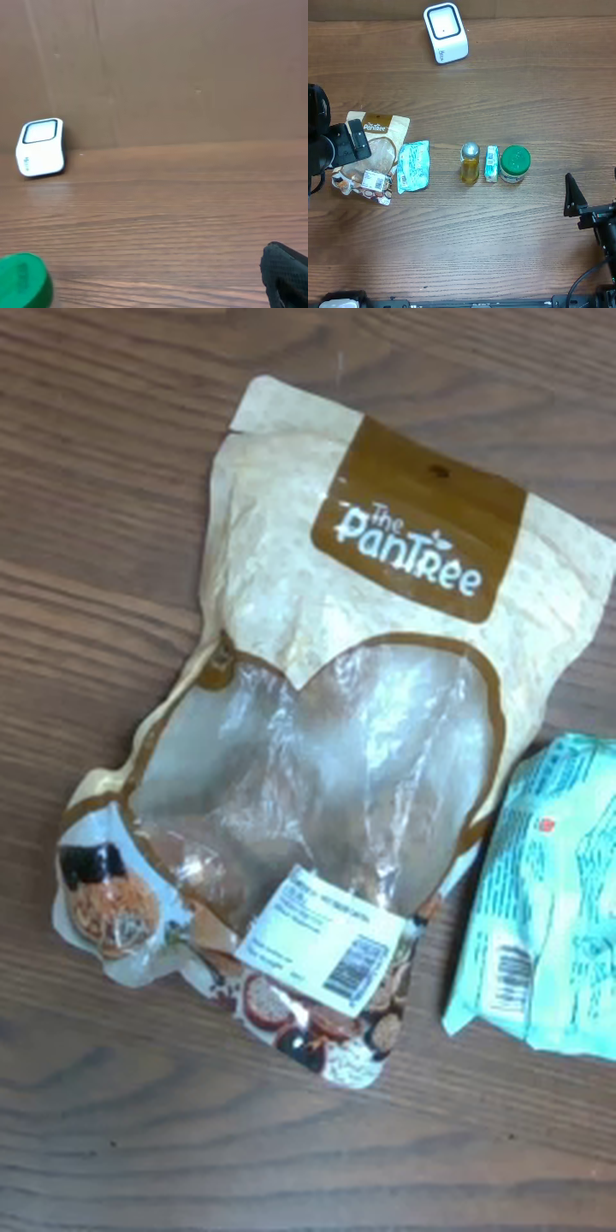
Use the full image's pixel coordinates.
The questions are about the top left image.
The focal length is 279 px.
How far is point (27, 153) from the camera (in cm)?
53.6
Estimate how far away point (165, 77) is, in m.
0.566
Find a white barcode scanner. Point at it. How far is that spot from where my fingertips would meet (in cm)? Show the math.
Where the fingertips would meet: pixel (128, 254), depth: about 9.5 cm
White barcode scanner: pixel (40, 147), depth: about 54.0 cm
Ahead = object depth - fingertip depth = 54.0 - 9.5 = 44.5 cm
Right of the fingertips: about -17.2 cm
Down from the fingertips: about -4.5 cm
Total distance = sqrt(ahead^2 + right^2 + down^2) = sqrt(44.5^2 + (-17.2)^2 + (-4.5)^2) = 47.9 cm
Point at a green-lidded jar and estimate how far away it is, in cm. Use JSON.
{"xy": [16, 281], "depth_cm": 22.3}
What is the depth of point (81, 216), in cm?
42.8
